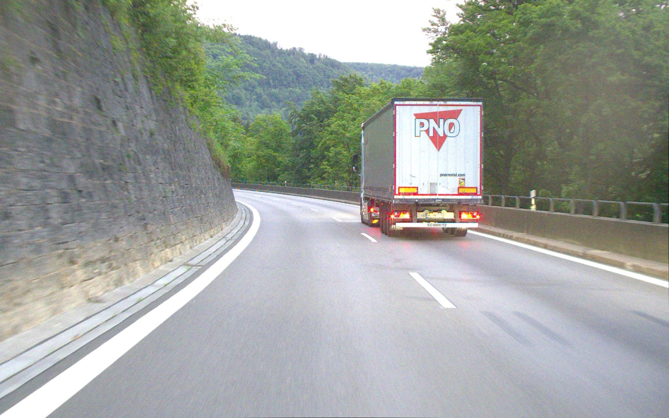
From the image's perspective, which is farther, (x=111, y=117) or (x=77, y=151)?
(x=111, y=117)

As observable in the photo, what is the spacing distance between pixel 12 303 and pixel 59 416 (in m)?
3.74

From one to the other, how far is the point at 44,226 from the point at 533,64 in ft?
159

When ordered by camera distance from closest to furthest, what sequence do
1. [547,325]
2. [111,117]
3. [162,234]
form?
1. [547,325]
2. [111,117]
3. [162,234]

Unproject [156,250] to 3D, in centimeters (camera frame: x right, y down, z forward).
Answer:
(-302, 78, 2056)

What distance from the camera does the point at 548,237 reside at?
3358 cm

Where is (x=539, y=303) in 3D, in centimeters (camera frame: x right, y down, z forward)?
(272, 129, 1571)

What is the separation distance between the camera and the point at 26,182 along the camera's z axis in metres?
12.9

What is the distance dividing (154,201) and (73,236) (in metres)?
7.25

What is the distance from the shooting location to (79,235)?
48.5 feet

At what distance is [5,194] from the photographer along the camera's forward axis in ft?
39.4

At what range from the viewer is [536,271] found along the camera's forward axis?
71.0 ft

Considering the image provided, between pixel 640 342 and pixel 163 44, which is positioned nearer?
pixel 640 342

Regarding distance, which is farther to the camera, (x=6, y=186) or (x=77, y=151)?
(x=77, y=151)

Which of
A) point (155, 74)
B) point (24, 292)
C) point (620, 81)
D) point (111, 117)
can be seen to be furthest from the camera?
point (620, 81)

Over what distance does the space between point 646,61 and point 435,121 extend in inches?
735

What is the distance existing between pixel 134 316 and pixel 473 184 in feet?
65.0

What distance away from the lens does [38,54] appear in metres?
15.0

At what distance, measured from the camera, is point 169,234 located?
22775mm

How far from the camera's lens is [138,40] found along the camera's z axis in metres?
25.0

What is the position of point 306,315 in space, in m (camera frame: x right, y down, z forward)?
(-0.30, 1.30, 14.08)

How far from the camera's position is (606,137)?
47704 mm

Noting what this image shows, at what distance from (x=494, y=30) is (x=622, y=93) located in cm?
1277
